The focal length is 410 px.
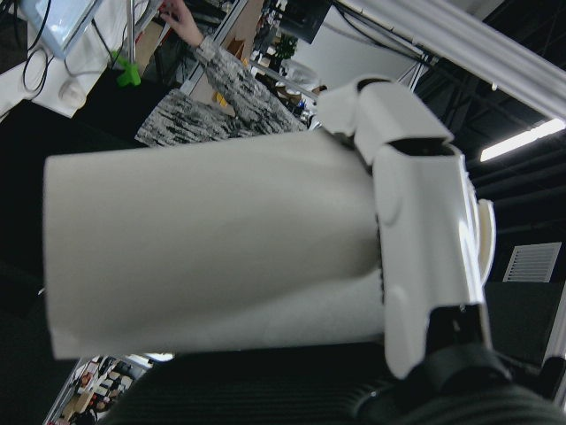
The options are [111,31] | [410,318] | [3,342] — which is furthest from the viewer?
[111,31]

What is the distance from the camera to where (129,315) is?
105mm

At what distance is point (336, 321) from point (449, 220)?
43mm

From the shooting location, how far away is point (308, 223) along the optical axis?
0.11m

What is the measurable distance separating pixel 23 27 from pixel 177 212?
0.68 meters

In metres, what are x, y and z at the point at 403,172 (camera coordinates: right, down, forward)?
(0.026, -0.009, 0.088)

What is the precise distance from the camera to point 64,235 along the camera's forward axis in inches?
4.06

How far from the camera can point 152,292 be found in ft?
0.34

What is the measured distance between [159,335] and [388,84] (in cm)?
9.3

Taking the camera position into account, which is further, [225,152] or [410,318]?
[225,152]

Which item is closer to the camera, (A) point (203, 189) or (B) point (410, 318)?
(B) point (410, 318)

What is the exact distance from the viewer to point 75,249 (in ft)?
0.34

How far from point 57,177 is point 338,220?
0.07 metres

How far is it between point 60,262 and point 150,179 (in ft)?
0.10

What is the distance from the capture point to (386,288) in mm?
90

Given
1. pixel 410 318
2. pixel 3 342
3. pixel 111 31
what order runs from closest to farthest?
pixel 410 318 → pixel 3 342 → pixel 111 31

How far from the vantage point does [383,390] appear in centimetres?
8.9

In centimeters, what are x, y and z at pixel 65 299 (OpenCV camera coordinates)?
(-5.5, 2.1, 10.3)

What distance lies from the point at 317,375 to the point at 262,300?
0.02 meters

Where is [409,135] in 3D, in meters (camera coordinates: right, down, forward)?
(0.028, -0.018, 0.092)

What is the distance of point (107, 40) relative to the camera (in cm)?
88.5

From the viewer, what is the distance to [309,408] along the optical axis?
0.310ft
